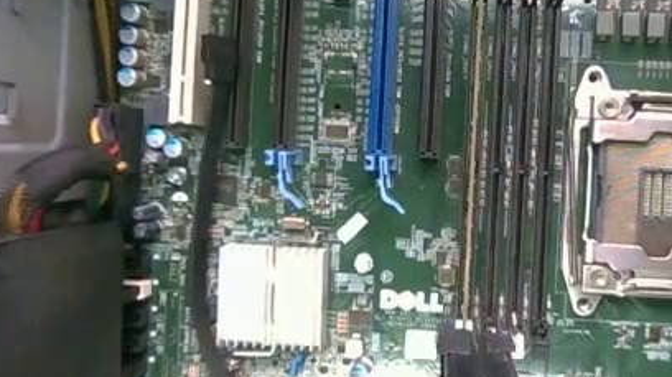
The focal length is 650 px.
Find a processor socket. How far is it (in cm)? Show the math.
Position in the image: (661, 163)
Edge pixels: (654, 297), (664, 93)
Span in the image = √((664 - 654)² + (297 - 93)²) = 204 px
Actual span ≈ 8.4 cm
Distance from the camera = focal length × actual span / span in the image = 650 × 8.4 / 204 = 26.8 cm
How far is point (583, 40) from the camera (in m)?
0.27
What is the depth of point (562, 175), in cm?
27.1
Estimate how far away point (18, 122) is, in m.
0.23
